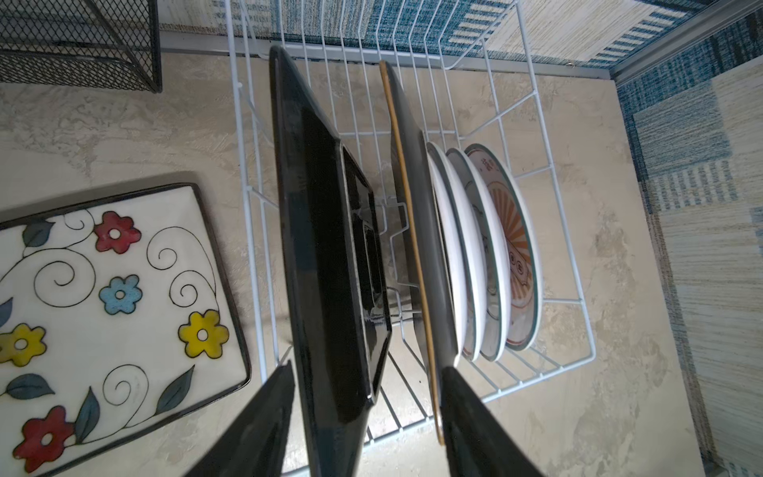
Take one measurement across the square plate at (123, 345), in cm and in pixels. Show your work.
Physical size ≈ 21.6 cm
Edges: (72, 205), (131, 439)
Apparent size = √((131 - 72)² + (439 - 205)²) = 241 px
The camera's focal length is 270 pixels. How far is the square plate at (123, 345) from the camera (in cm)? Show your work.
Depth = focal length · physical size / apparent size = 270 · 21.6 / 241 = 24.2 cm
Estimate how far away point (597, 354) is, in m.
0.438
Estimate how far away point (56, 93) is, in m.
0.282
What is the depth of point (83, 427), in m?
0.242
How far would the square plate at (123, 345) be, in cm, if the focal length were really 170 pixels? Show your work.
Depth = focal length · physical size / apparent size = 170 · 21.6 / 241 = 15.2 cm
